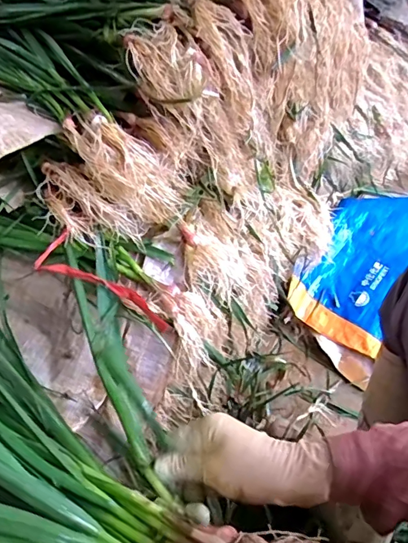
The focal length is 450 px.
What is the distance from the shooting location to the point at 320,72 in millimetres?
632

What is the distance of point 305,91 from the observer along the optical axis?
0.64 m

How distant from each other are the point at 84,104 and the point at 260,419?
1.874ft

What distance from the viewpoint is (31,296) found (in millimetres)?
574

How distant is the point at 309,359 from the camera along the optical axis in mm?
860

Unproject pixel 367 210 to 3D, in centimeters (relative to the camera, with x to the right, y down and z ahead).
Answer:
(35.2, -13.0, 97.0)

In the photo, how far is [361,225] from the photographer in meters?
0.95

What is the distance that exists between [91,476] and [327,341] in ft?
1.93

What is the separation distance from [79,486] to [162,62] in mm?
425

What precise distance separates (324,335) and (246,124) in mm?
451

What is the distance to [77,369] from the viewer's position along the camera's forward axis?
54.7cm

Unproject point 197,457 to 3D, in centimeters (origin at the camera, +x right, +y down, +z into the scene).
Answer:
(-0.6, 15.2, 36.9)

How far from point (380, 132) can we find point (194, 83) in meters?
0.60

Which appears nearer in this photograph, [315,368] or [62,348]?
[62,348]

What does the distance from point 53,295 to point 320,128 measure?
0.47 m

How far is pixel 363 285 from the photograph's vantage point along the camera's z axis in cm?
89.3

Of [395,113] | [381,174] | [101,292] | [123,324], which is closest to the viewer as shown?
[101,292]

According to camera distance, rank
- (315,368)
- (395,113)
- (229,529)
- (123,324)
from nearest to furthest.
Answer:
(229,529) < (123,324) < (315,368) < (395,113)

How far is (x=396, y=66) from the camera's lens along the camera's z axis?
3.126ft

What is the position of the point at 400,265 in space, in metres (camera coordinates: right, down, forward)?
(0.399, -0.013, 0.917)

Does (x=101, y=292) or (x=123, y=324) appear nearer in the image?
(x=101, y=292)

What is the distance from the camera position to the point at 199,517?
0.34m

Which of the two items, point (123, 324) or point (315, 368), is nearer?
point (123, 324)
